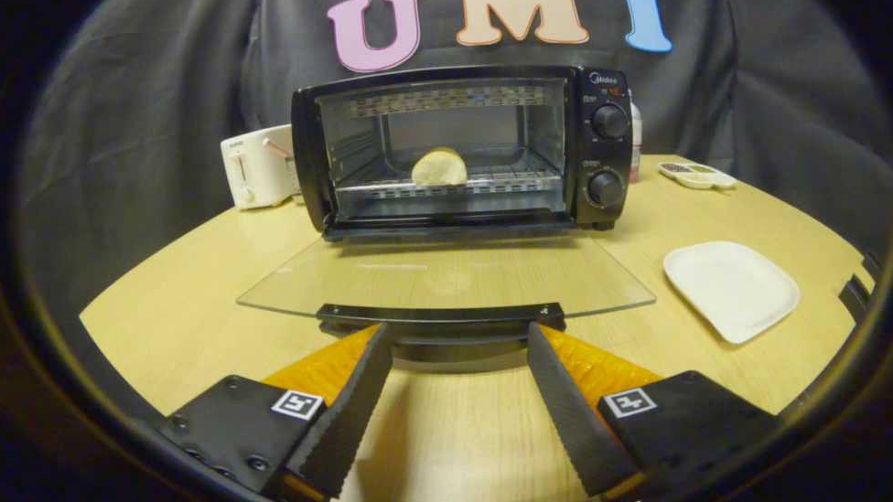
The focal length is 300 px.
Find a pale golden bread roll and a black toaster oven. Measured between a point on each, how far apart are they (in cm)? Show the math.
Pale golden bread roll: at (442, 170), depth ≈ 29.2 cm
Black toaster oven: at (539, 195), depth ≈ 32.0 cm
Difference across the image ≈ 10.6 cm
Depth difference = 32.0 - 29.2 = 2.8 cm
Distance = √(difference across the image² + depth difference²) = √(10.6² + 2.8²) = 11.0 cm
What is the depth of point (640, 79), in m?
0.638
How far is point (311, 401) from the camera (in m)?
0.063
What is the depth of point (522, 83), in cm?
27.0
